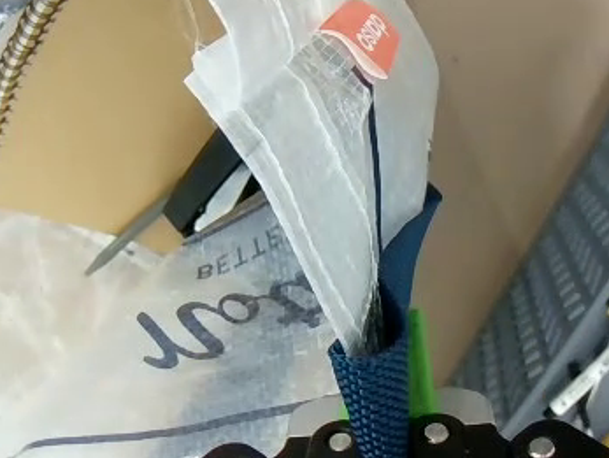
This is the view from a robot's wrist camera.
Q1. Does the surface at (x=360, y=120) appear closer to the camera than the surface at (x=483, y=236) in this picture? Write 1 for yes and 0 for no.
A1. 1

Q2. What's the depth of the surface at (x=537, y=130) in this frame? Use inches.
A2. 13.7

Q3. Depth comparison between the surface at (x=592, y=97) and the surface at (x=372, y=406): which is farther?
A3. surface at (x=592, y=97)

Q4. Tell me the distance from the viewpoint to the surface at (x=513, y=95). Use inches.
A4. 13.6

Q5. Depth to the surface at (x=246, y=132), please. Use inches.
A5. 3.7

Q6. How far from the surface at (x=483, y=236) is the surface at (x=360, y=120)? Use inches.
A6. 11.0

